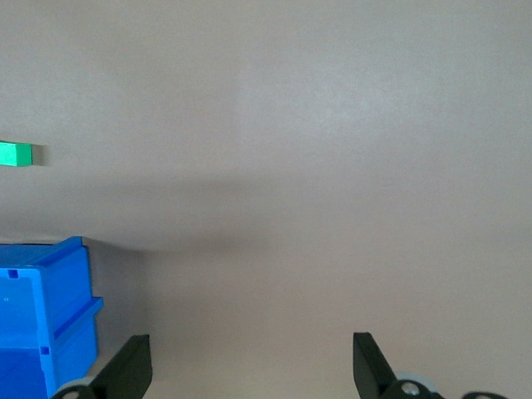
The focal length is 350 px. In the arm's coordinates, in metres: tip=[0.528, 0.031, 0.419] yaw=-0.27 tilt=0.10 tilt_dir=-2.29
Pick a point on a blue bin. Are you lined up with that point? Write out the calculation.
Blue bin: pixel (43, 306)
Where the gripper would land: (277, 197)
Error right in the picture ≈ -0.318 m
Error up in the picture ≈ -0.122 m
Picture right, in the arm's axes = (cos(yaw), sin(yaw)) = (cos(-0.27), sin(-0.27)) = (0.964, -0.267)
Picture up, in the arm's axes = (-sin(yaw), cos(yaw)) = (0.267, 0.964)
Move = error right × picture right + error up × picture up = -0.318 × (0.964, -0.267) + (-0.122) × (0.267, 0.964) = (-0.339, -0.033) m
Goal = tip + move = (0.528, 0.031) + (-0.339, -0.033) = (0.189, -0.002) m
Distance to move = √((-0.339)² + (-0.033)²) = 0.341 m
Lined up (within 0.02 m)? 0.341 ≥ 0.02, so no
